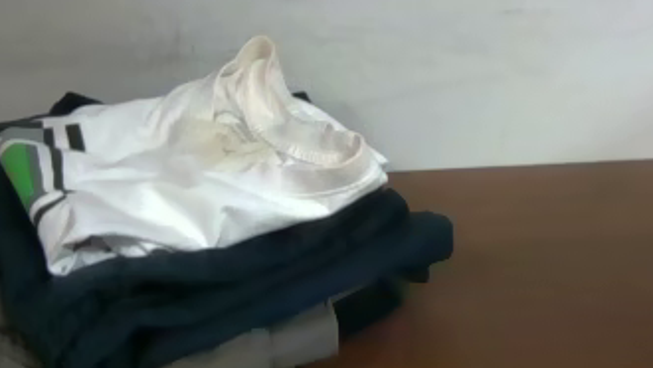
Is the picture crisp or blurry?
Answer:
Somewhat blurry and low-resolution.
Say which is more distant from the camera: the white wall at (539,6) or point (313,262).
Answer:
The white wall at (539,6)
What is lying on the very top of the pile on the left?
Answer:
It is a crumpled white garment, which looks like a shirt.
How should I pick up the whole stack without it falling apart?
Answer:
Slide a support under the bottom layer and lift slowly, keeping the stack level.
Calculate the distance from the point at (28,171) to point (179,321). Report lengths in centimeters.
Answer:
~15.4 centimeters
